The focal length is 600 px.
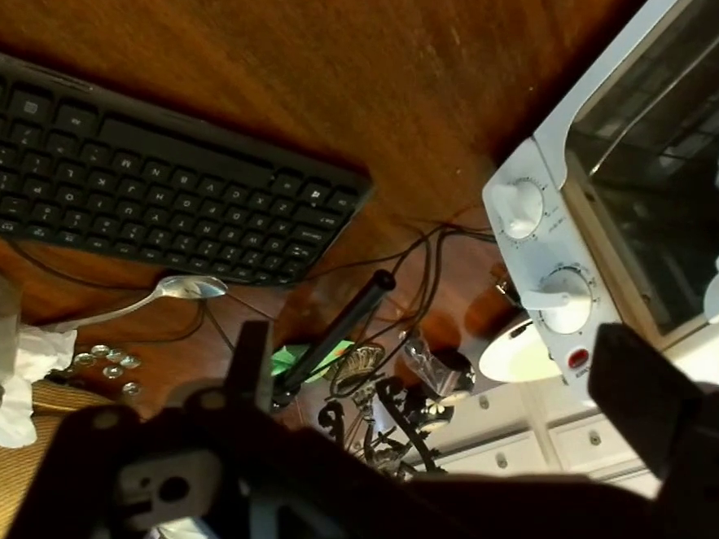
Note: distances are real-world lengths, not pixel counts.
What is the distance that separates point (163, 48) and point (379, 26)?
0.125 metres

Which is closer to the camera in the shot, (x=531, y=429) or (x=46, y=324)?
(x=46, y=324)

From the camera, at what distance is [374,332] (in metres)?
0.678

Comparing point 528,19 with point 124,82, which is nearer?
point 124,82

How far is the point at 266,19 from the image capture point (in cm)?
33.0

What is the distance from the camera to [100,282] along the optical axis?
48.6 centimetres

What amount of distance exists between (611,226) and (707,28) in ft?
0.426

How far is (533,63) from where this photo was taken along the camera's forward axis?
40.7 centimetres

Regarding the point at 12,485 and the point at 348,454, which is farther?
the point at 12,485

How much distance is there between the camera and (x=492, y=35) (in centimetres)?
37.9

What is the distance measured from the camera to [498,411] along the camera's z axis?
1.817 m

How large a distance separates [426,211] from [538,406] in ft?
4.696

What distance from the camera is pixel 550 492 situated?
95mm

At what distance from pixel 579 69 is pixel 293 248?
241 millimetres

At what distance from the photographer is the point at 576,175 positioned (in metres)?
0.399

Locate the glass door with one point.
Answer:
(670, 170)

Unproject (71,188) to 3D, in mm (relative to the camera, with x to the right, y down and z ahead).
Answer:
(-185, -52, 371)

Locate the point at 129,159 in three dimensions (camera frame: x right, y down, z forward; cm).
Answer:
(-14.4, -6.9, 36.5)
